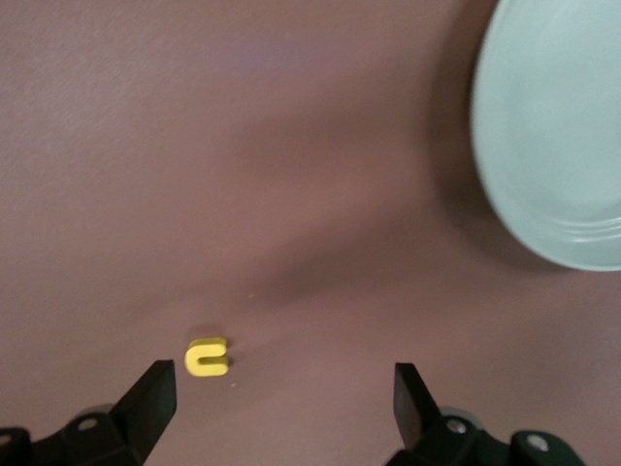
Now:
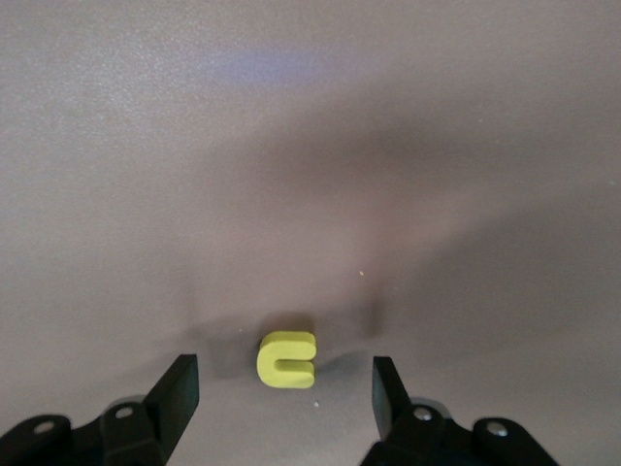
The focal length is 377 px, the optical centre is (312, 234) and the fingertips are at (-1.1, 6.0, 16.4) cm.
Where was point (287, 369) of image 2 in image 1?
[207, 363]
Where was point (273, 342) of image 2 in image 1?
[196, 346]
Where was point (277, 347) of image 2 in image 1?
[198, 349]
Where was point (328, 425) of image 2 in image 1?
[244, 396]
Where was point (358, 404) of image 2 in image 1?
[267, 381]
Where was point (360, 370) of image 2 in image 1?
[263, 358]
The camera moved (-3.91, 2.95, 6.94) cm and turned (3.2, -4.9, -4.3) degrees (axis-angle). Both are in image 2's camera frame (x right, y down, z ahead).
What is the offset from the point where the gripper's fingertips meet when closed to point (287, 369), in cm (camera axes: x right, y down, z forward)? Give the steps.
In image 1: (207, 363)
Lens distortion: small
Without the rotation = (207, 363) rotated by (-3.2, 4.9, 4.3) degrees = (229, 377)
Parallax in x = 229 − 287 = -58 px
Pixels from centre = 229 − 312 = -83 px
Depth = (focal length × move right − pixels from centre × move ahead) / parallax = (377 × (-3.91) − (-83) × 6.94) / (-58) = (-1474.07 − (-576.02)) / (-58) = -898.05 / (-58) = 15.5 cm
Right of the camera = (x − centre x) × depth / focal length = (287 − 312) × 15.5 / 377 = -1.0 cm
Down from the camera = (y − centre y) × depth / focal length = (369 − 234) × 15.5 / 377 = 5.6 cm
From the fingertips = (right, down, depth) − fingertips = (-1.0, 5.6, 15.5) − (-1.1, 6.0, 16.4) = (0.1, -0.4, -0.9) cm
Between the fingers? yes
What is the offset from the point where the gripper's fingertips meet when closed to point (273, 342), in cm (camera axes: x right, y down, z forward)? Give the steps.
In image 1: (196, 346)
Lens distortion: small
Without the rotation = (196, 346) rotated by (-3.2, 4.9, 4.3) degrees = (220, 359)
Parallax in x = 220 − 273 = -53 px
Pixels from centre = 220 − 312 = -92 px
Depth = (focal length × move right − pixels from centre × move ahead) / parallax = (377 × (-3.91) − (-92) × 6.94) / (-53) = (-1474.07 − (-638.48)) / (-53) = -835.59 / (-53) = 15.8 cm
Right of the camera = (x − centre x) × depth / focal length = (273 − 312) × 15.8 / 377 = -1.6 cm
Down from the camera = (y − centre y) × depth / focal length = (342 − 234) × 15.8 / 377 = 4.5 cm
From the fingertips = (right, down, depth) − fingertips = (-1.6, 4.5, 15.8) − (-1.1, 6.0, 16.4) = (-0.5, -1.5, -0.6) cm
Between the fingers? maybe
